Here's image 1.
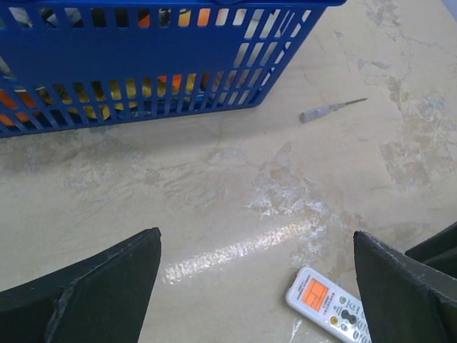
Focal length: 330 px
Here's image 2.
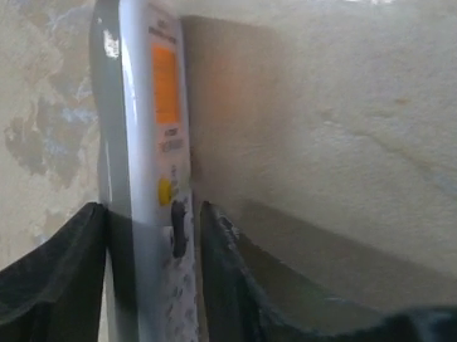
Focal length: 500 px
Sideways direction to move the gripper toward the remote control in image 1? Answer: right
